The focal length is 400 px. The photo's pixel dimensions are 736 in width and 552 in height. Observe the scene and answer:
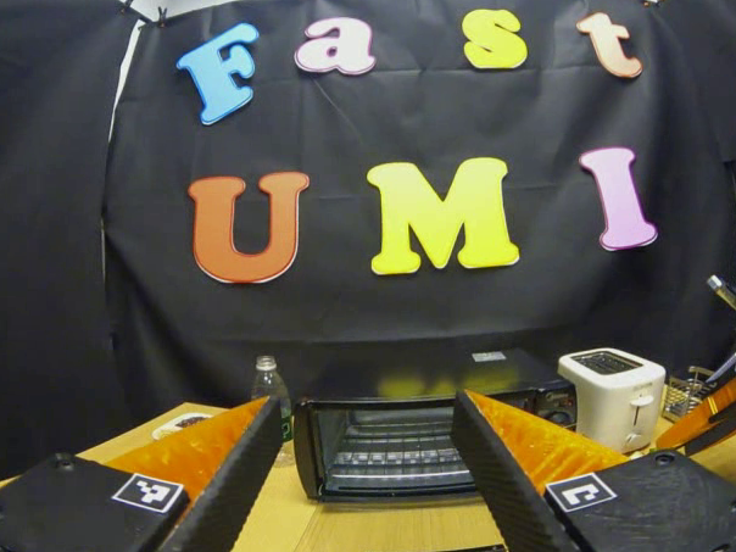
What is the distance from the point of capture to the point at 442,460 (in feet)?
1.600

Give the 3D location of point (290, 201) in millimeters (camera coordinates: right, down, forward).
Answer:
(-181, -194, 877)

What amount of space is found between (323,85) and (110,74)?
0.632 metres

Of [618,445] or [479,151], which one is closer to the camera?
[618,445]

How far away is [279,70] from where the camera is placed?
2.916ft

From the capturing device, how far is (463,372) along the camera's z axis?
493 mm

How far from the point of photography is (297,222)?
875 mm

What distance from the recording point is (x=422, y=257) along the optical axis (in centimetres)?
86.2

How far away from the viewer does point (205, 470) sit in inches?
3.57

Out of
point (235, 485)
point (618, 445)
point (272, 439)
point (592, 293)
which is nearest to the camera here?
point (235, 485)

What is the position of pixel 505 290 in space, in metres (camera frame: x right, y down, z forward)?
(0.308, 0.043, 0.840)

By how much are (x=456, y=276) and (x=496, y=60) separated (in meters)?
0.684

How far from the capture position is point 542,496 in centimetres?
7.4

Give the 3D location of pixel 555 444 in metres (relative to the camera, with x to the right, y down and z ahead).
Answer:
(0.058, 0.062, 0.102)

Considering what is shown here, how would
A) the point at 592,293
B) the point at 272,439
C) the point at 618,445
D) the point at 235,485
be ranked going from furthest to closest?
the point at 592,293, the point at 618,445, the point at 272,439, the point at 235,485

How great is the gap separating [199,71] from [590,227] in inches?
45.22

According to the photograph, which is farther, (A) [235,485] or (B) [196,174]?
(B) [196,174]

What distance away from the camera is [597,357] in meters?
0.547

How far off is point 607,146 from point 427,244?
0.560m

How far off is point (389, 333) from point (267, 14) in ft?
3.601

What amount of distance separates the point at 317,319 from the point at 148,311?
0.440 m

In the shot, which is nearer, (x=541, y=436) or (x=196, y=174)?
(x=541, y=436)

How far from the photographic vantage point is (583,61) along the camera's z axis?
0.808 m
